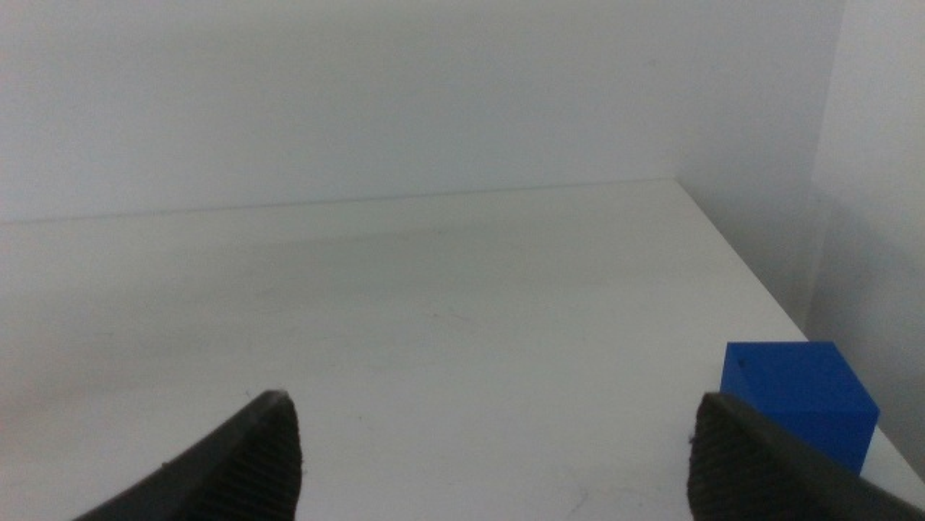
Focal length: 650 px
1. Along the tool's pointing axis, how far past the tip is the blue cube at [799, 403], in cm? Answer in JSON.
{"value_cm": 14.3}
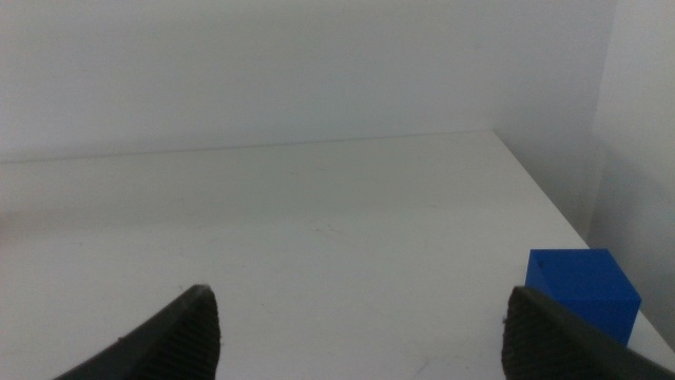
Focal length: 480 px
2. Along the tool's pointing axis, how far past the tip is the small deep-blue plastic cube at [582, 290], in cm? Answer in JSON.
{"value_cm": 14.6}
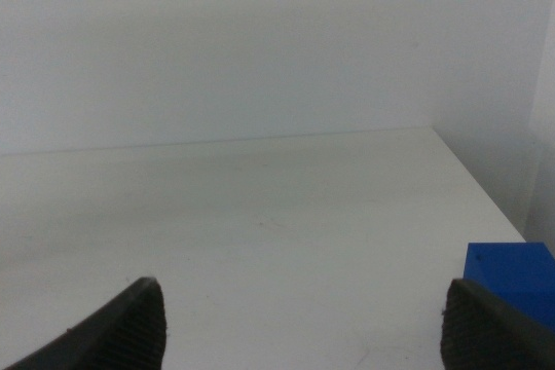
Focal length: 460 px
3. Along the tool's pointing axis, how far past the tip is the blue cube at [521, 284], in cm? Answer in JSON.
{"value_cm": 14.5}
